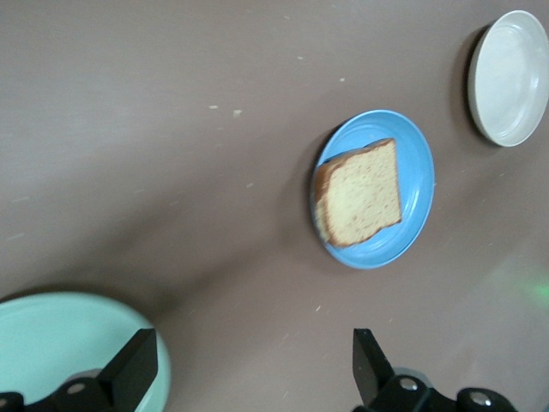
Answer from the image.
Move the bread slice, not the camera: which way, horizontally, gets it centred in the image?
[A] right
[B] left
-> [B]
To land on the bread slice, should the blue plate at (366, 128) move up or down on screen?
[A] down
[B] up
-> [A]
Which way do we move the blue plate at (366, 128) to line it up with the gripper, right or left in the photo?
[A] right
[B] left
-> [B]
